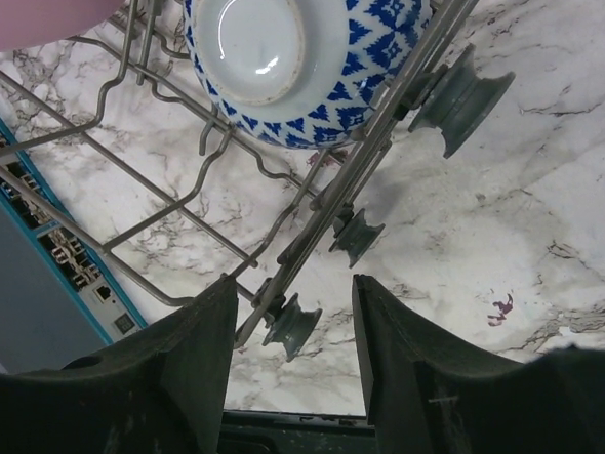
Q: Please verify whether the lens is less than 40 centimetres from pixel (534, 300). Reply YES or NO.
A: YES.
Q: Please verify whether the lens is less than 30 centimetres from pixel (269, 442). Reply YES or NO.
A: NO.
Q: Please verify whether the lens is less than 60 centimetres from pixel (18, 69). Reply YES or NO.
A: YES.
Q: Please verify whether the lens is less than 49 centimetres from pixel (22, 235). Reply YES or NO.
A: YES.
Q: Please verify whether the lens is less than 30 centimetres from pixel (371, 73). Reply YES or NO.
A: YES.
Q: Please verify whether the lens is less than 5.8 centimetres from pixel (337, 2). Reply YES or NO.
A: NO.
